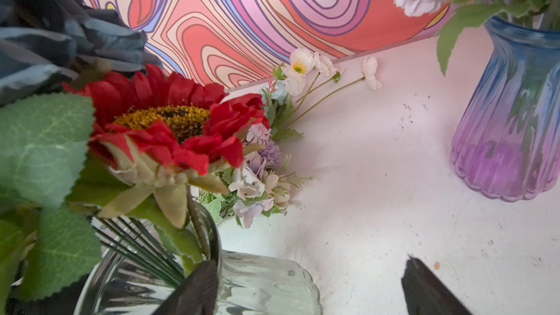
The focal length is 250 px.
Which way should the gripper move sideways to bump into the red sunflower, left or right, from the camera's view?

left

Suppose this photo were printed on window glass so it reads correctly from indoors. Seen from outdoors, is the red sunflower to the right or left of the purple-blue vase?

right

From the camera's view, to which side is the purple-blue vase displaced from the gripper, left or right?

right

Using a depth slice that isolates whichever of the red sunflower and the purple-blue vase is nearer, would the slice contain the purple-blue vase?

no

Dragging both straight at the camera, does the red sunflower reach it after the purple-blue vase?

no

